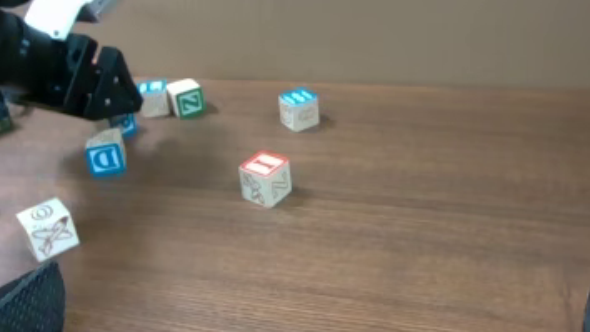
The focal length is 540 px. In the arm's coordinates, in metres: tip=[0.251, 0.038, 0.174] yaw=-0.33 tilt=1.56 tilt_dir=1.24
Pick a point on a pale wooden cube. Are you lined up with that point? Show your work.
Pale wooden cube: at (47, 222)
Going straight down, the gripper lands: below the picture
Offset right in the picture ≈ -0.203 m
Offset up in the picture ≈ 0.232 m
Picture right, in the arm's axes = (cos(yaw), sin(yaw)) = (cos(-0.33), sin(-0.33)) = (0.946, -0.324)
Picture up, in the arm's axes = (-sin(yaw), cos(yaw)) = (0.324, 0.946)
Move = offset right × picture right + offset up × picture up = -0.203 × (0.946, -0.324) + 0.232 × (0.324, 0.946) = (-0.117, 0.285) m
Goal = tip + move = (0.251, 0.038) + (-0.117, 0.285) = (0.134, 0.323) m
Distance to move = √((-0.117)² + 0.285²) = 0.308 m
Lined up (within 0.02 m)? 0.308 ≥ 0.02, so no
